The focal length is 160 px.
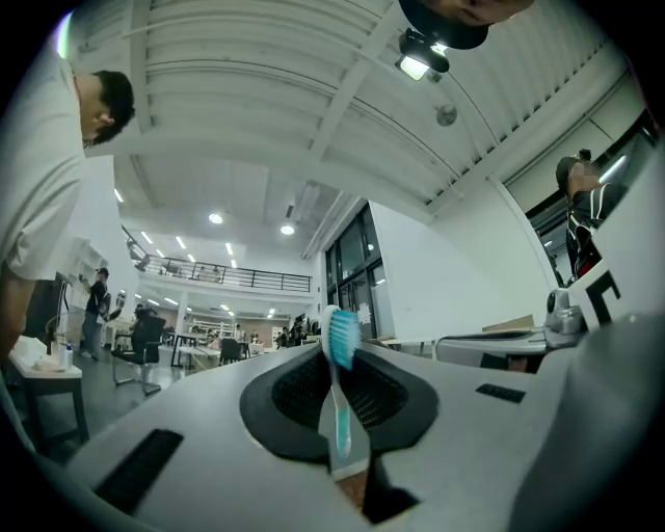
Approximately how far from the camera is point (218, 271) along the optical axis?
5.171m

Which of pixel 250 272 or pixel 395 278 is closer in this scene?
pixel 395 278

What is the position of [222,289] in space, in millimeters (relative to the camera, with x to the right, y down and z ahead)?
(-3944, 849, 4856)

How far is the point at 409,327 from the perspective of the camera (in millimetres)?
2255

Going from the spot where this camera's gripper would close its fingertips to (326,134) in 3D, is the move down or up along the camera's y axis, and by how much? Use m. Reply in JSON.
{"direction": "up", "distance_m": 1.166}

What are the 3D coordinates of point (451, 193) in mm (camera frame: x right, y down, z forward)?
(1616, -991, 1756)

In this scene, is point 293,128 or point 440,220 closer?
point 293,128

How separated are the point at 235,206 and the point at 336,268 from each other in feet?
14.148

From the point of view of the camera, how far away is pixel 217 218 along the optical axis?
15.119ft

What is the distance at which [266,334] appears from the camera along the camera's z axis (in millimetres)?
6046

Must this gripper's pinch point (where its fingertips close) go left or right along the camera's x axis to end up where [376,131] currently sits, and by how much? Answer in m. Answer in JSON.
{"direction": "right", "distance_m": 0.392}

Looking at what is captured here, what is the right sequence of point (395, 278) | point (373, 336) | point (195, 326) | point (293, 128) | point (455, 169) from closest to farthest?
point (293, 128), point (455, 169), point (395, 278), point (373, 336), point (195, 326)

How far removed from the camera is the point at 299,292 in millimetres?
6127

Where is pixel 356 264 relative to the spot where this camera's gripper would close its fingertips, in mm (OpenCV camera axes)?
(663, -85, 4467)

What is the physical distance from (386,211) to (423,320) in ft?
7.268

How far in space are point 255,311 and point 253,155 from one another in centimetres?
634.1

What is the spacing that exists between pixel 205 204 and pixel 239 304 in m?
4.076

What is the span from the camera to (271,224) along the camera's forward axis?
5907 millimetres

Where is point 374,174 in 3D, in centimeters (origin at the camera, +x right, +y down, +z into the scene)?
(46.9, -106.4, 164.1)

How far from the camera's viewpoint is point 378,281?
3.636 metres

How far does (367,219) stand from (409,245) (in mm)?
2197

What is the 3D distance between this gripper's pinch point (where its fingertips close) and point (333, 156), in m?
1.761

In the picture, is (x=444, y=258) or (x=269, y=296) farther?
(x=269, y=296)

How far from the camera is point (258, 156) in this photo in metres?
1.130

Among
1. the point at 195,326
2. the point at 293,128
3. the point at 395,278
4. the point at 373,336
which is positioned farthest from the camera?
the point at 195,326

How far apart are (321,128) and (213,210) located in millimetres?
5820

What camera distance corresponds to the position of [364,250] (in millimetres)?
4211
